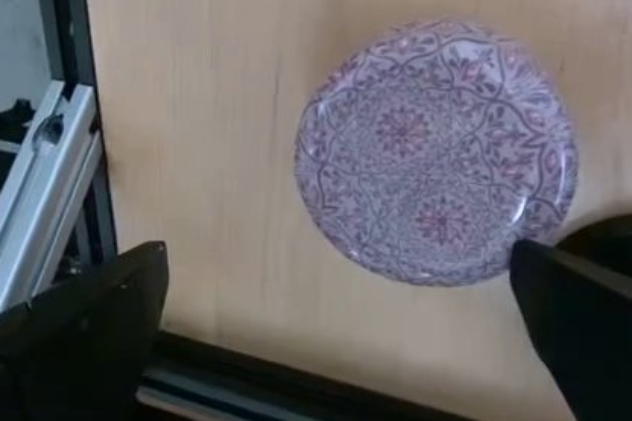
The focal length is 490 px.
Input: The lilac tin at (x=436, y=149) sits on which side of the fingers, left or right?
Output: right
